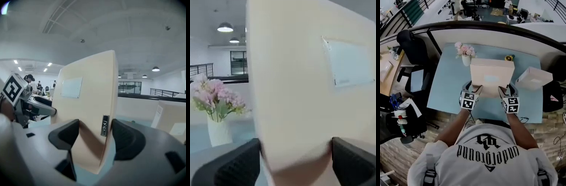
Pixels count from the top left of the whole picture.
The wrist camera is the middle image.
Q1. If I'm looking through this camera, how far away is the spot at (236, 22) in centimeters? A rough figure will do. Digits only.
A1. 482

Q2. what depth is the spot at (251, 125) at
I need it in centimeters. A rough figure will do. Digits only.
A2. 64

Q3. i need the depth for the spot at (236, 134)
I need it in centimeters. A rough figure will do. Digits only.
A3. 56

Q4. I need to know: is the spot at (241, 18) over 300 centimetres from the camera?
A4. Yes.

Q5. How much is the distance from the spot at (236, 22) to the spot at (241, 18) in centimeters? A rough figure will do. Digits only.
A5. 49

Q6. What depth does the camera see the spot at (198, 123) at in centimeters? A rough figure will do. Digits only.
A6. 61

